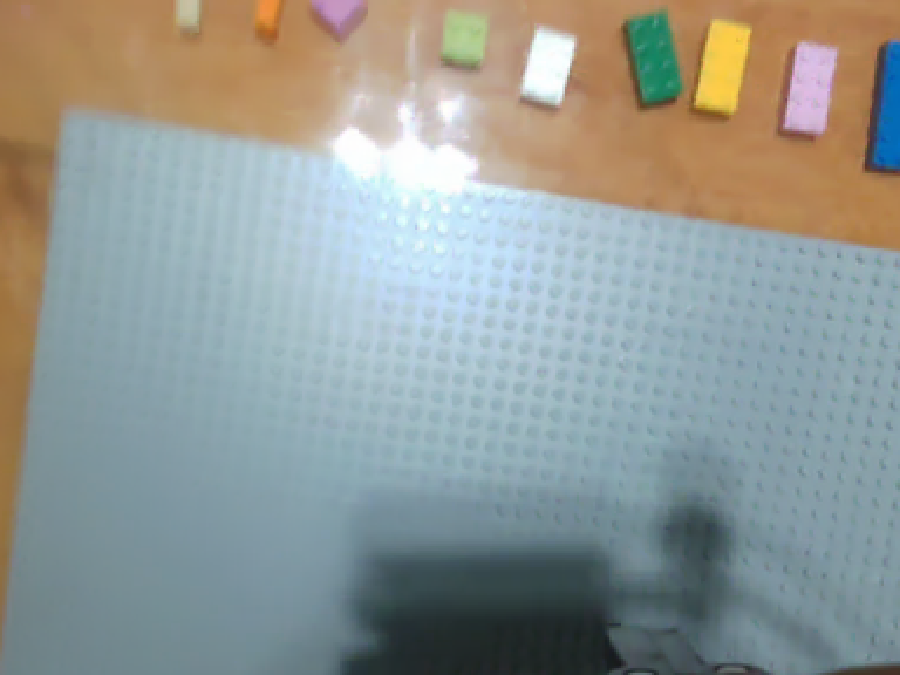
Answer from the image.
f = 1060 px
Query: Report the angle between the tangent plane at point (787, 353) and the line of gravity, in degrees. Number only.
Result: 89
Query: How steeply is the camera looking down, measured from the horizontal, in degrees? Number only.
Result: 87
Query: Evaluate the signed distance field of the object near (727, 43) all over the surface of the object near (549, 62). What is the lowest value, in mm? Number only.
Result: 48
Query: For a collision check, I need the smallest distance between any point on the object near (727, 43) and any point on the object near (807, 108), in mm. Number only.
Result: 18
